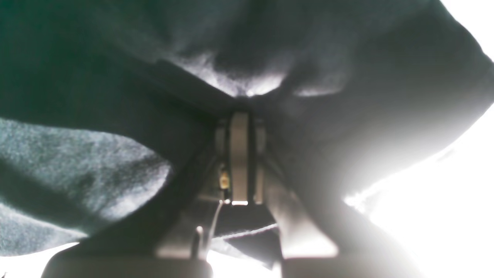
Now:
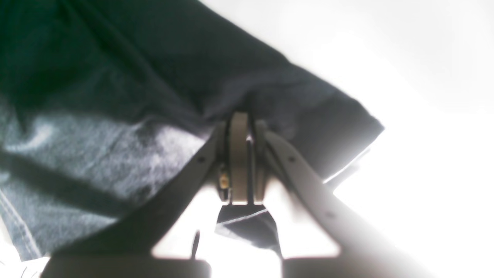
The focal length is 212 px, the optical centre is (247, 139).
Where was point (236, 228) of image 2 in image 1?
[239, 243]
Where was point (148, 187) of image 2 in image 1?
[90, 175]
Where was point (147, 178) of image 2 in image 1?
[87, 162]
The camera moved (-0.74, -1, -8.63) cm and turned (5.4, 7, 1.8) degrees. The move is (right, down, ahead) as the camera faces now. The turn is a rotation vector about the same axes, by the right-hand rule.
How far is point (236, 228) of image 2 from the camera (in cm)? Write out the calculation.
Same point in image 1: (239, 243)
Lens distortion: small
Corrected for the turn = (239, 243) rotated by (-5.4, -7, -1.8) degrees = (215, 271)
Shift in y = 271 − 228 = 43 px
Pixels from centre = 271 − 139 = 132 px
Depth = (focal length × move down − pixels from centre × move ahead) ÷ shift = (212 × (-1) − 132 × (-8.63)) ÷ 43 = (-212 − (-1139.16)) ÷ 43 = 927.16 ÷ 43 = 21.6 cm
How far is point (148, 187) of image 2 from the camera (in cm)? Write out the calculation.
Same point in image 1: (90, 175)
Lens distortion: small
Corrected for the turn = (90, 175) rotated by (-5.4, -7, -1.8) degrees = (43, 207)
Shift in x = 43 − 148 = -105 px
Pixels from centre = 43 − 247 = -204 px
Depth = (focal length × move right − pixels from centre × move ahead) ÷ shift = (212 × (-0.74) − (-204) × (-8.63)) ÷ (-105) = (-156.88 − 1760.52) ÷ (-105) = -1917.4 ÷ (-105) = 18.3 cm
